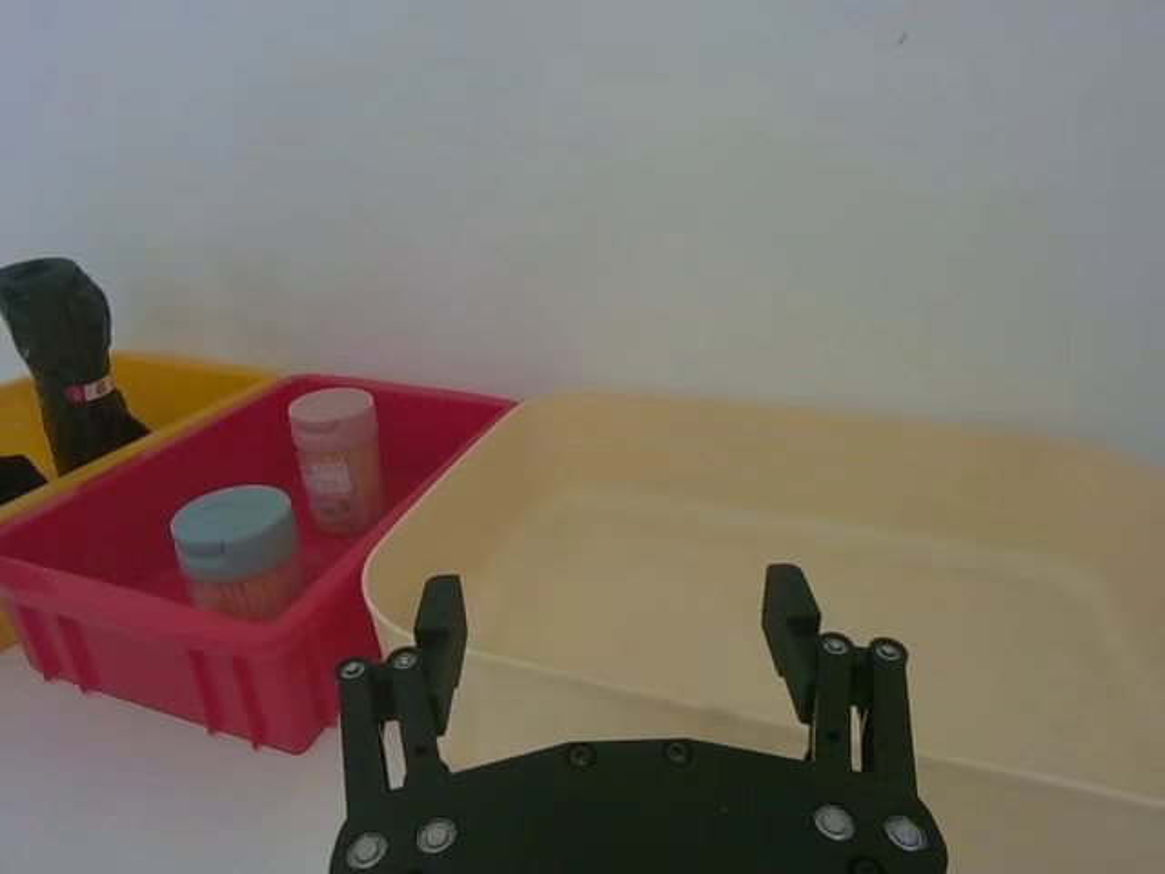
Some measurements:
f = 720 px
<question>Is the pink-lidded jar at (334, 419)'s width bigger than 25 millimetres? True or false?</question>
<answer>true</answer>
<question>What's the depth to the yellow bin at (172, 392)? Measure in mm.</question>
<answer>approx. 543 millimetres</answer>
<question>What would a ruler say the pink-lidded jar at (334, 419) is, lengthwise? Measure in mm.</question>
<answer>approx. 89 millimetres</answer>
